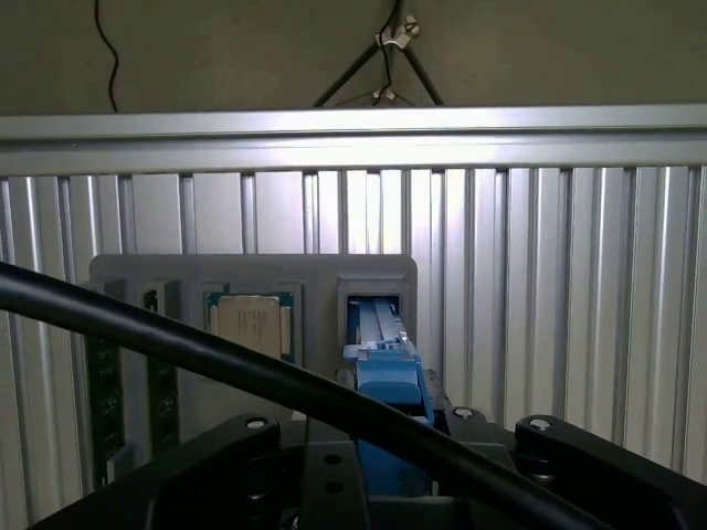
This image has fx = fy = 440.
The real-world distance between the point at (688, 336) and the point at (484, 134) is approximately 19 centimetres.
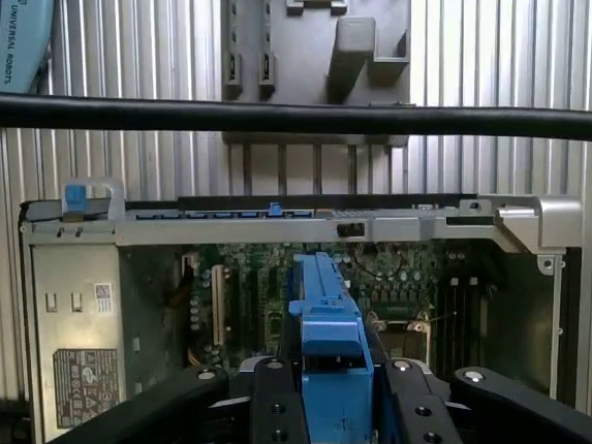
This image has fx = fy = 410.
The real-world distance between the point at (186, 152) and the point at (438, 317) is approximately 34 centimetres.
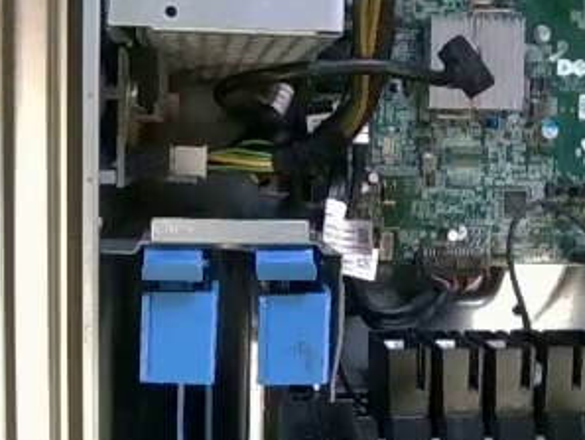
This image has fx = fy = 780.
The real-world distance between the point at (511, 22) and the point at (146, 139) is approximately 17 centimetres.
